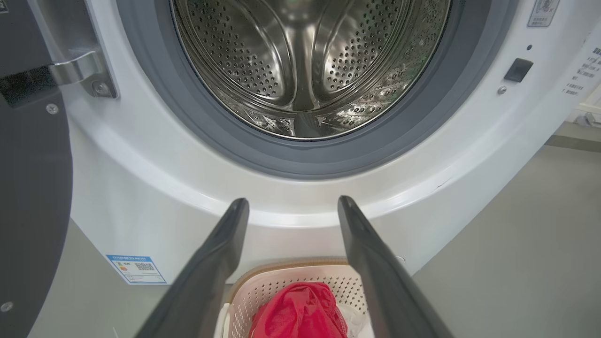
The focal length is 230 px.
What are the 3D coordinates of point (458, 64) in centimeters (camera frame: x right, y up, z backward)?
(16.7, 12.6, -23.7)

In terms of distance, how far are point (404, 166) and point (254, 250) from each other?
0.27 meters

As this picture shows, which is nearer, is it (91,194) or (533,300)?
(91,194)

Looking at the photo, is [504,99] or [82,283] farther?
[82,283]

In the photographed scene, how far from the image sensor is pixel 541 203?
90.5 cm

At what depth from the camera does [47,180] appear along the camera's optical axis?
6.68 inches

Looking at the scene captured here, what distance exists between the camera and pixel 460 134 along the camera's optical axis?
28.6 centimetres

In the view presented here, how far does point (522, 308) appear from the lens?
0.56m

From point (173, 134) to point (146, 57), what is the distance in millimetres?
80

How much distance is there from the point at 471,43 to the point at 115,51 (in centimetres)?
33.6

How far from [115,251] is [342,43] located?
62.7 centimetres

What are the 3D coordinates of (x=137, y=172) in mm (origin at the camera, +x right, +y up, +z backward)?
(-189, 10, -258)

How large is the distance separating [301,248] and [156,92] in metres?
0.31

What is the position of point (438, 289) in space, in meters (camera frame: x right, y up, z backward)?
(0.344, -0.272, -0.565)

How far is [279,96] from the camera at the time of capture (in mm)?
621

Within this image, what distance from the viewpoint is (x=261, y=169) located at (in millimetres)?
294

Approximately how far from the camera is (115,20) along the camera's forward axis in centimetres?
17.4

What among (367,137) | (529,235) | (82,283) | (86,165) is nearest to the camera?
(86,165)

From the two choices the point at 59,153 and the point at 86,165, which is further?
the point at 86,165

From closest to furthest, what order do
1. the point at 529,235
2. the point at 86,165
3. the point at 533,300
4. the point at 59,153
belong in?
the point at 59,153 → the point at 86,165 → the point at 533,300 → the point at 529,235

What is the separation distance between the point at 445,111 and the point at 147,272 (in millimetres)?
543

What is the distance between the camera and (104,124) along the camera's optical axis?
227 mm

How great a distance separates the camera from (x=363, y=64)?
1.906 feet
